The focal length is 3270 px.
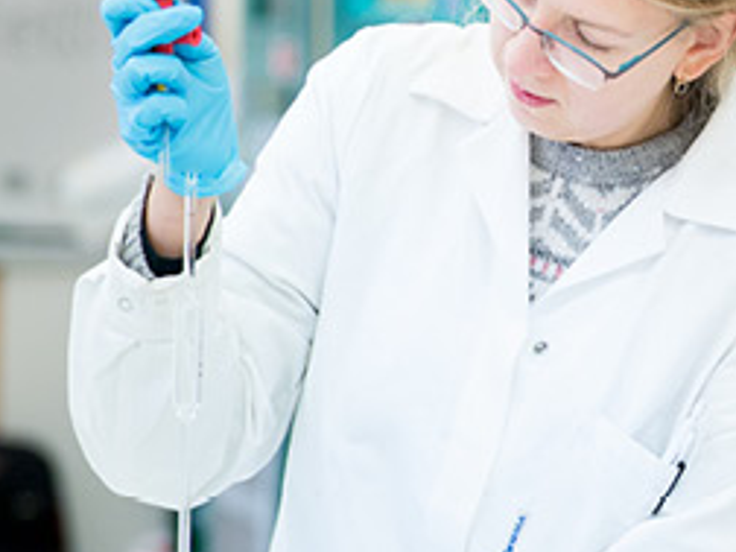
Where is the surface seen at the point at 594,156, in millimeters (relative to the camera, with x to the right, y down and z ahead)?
(159, -84, 2289)

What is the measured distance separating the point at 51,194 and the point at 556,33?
498cm

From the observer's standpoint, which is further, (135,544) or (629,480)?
(135,544)

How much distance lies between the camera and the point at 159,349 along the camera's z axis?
2196mm

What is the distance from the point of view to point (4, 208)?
7.03m

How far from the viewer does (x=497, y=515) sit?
7.22 ft

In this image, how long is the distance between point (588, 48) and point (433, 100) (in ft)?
0.79

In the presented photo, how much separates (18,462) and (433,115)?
453cm

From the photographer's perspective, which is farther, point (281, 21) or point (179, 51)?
point (281, 21)

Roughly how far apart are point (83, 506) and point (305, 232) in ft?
15.3

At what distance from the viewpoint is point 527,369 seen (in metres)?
2.22

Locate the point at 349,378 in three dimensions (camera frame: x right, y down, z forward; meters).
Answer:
(-0.01, 0.07, 2.30)

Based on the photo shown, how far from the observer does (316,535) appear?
91.6 inches

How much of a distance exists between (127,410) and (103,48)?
16.0ft

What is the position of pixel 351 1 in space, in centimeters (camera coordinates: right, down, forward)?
(-3, -46, 548)

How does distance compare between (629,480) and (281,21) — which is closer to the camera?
(629,480)

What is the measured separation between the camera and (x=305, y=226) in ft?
7.81

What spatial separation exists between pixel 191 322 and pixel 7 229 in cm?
486

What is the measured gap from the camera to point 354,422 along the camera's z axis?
89.9 inches

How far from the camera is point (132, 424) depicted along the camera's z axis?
88.0 inches

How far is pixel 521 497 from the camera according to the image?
2.20 m
